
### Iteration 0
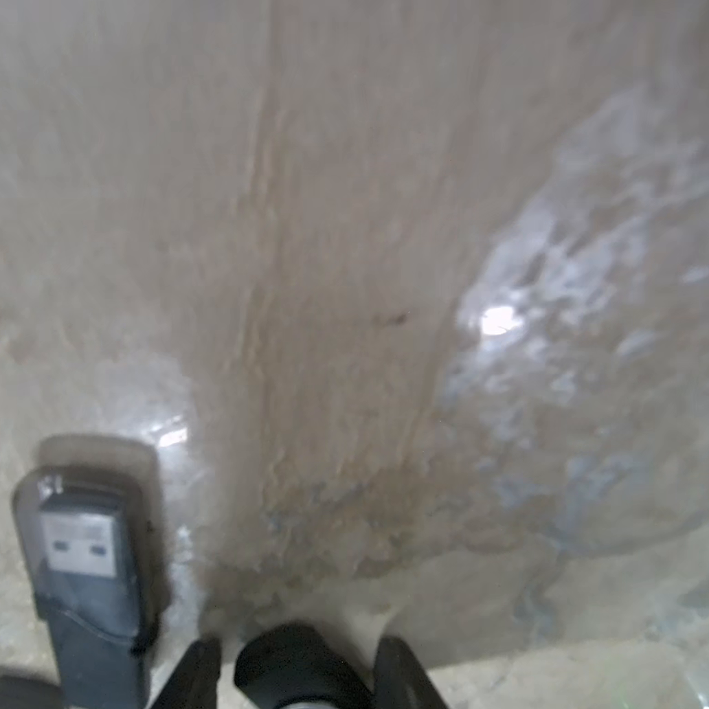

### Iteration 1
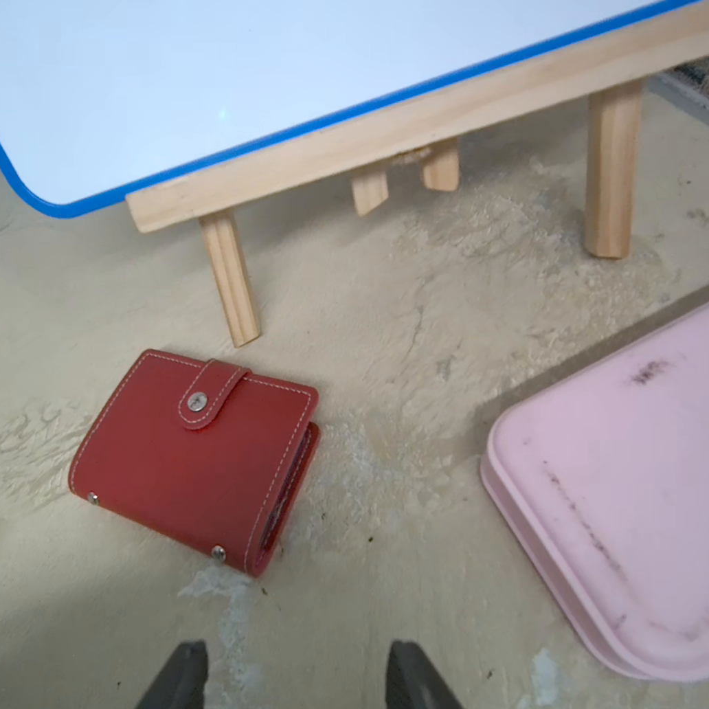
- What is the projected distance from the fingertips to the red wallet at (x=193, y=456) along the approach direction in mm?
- Approximately 116 mm
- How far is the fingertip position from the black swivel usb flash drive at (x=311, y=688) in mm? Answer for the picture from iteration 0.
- Approximately 5 mm
